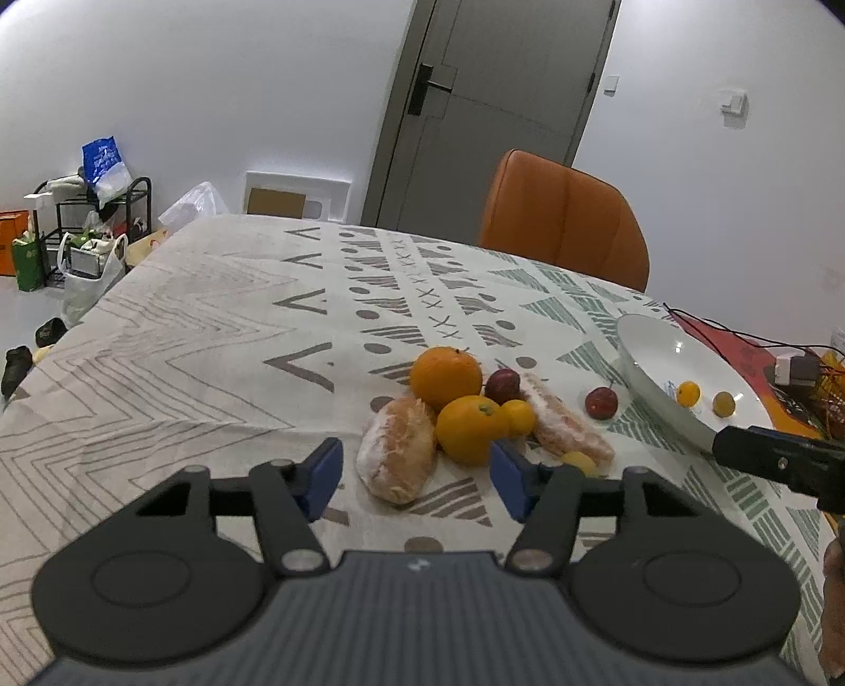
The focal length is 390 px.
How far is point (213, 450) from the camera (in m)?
0.168
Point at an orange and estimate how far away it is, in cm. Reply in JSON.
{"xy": [470, 422], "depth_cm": 19.6}
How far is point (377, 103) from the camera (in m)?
1.360
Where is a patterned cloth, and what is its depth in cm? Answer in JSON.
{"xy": [256, 339], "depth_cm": 24.3}
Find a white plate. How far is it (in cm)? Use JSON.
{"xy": [661, 355], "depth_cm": 37.1}
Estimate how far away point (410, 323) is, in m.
0.310
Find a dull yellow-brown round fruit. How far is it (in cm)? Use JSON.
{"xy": [723, 403], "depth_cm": 30.8}
